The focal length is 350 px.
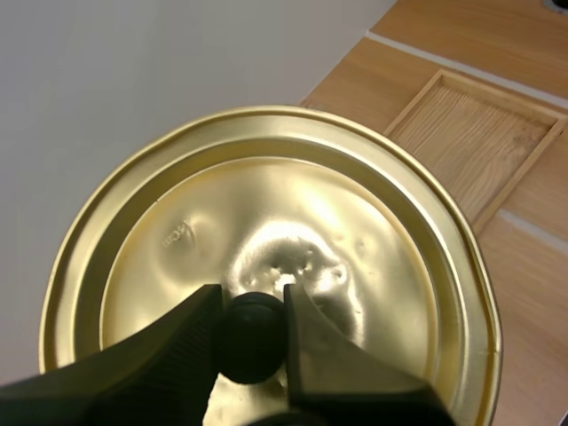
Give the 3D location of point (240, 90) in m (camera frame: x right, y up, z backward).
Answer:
(-0.063, 0.152, -0.430)

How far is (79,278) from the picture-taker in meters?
0.135

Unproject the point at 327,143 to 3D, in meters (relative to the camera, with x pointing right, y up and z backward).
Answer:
(0.014, 0.027, -0.134)

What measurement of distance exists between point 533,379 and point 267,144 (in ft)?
1.114

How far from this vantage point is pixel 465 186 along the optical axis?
0.395 meters

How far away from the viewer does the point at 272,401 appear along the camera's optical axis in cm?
12.7

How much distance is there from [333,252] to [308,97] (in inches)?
17.33

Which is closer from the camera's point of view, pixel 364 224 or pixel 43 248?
pixel 364 224

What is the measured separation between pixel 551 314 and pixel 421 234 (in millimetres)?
295

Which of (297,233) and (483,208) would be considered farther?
(483,208)

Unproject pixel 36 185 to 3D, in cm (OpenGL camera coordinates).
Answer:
(-23.5, 2.5, -31.7)

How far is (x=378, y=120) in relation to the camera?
47.7cm

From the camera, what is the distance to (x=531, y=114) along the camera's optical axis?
15.81 inches

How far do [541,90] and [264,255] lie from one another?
466mm

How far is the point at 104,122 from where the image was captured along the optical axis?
1.083 ft

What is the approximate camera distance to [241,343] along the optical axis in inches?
4.43

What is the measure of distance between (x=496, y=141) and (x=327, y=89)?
247 millimetres

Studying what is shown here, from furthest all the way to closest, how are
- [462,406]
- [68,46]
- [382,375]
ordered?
[68,46] > [462,406] > [382,375]

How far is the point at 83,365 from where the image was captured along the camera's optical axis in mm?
68

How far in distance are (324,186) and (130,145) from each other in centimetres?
29.7

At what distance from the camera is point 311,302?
10.7cm

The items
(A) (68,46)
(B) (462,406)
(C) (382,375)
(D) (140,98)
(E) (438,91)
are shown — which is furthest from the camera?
(E) (438,91)
